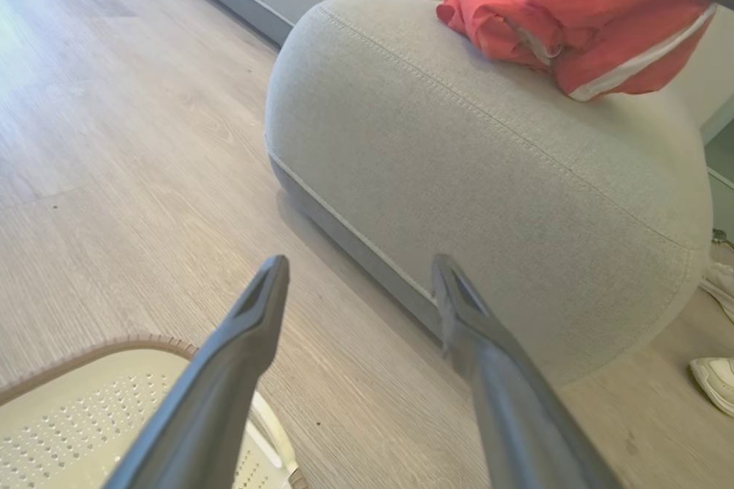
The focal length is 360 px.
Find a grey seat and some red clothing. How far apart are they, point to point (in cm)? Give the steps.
Grey seat: at (491, 174), depth ≈ 36.2 cm
Red clothing: at (566, 12), depth ≈ 33.0 cm
Difference in the image plane ≈ 16.2 cm
Depth difference = 36.2 - 33.0 = 3.2 cm
Distance = √(difference in the image plane² + depth difference²) = √(16.2² + 3.2²) = 16.5 cm
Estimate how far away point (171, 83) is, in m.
0.822
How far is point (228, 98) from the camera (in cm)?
85.4
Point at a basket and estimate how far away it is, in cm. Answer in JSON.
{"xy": [51, 423], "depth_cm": 27.2}
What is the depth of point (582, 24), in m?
0.334
